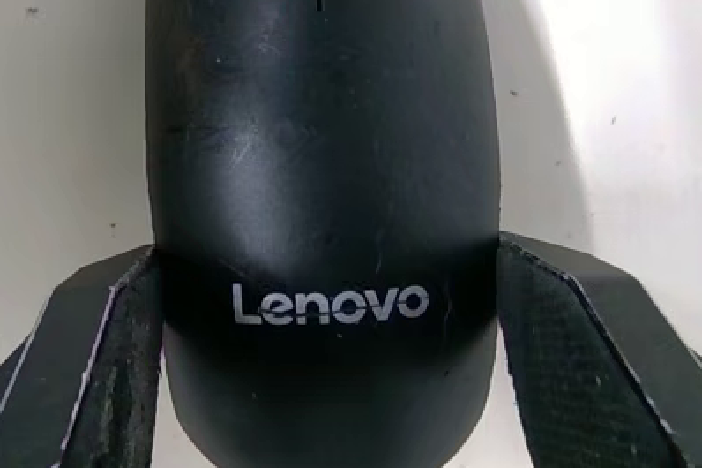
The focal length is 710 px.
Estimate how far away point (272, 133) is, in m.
0.091
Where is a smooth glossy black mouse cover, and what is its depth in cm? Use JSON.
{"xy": [325, 172], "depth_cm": 9.0}
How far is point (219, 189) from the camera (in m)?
0.092
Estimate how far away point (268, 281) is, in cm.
8.9
